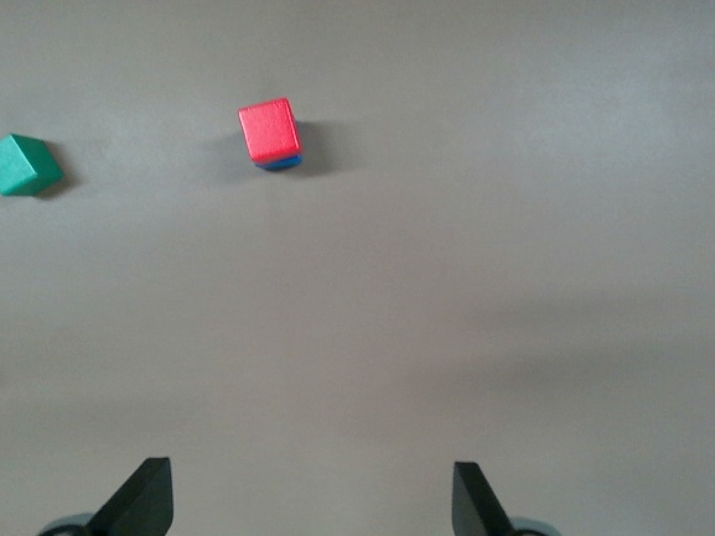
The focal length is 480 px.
- Tell me whether the hand should shift up or down, as the wrist camera sees it, to point at the red block at (267,123).
- up
- Tell me whether the red block at (267,123) is left or right of the end effector.
- left
- How far must the end effector travel sideways and vertically to aim directly at the blue block at (291,161)?
- 4.8 cm left, 16.7 cm up
- tcp to the blue block at (291,161) along the approach axis, how far
- about 38.1 cm
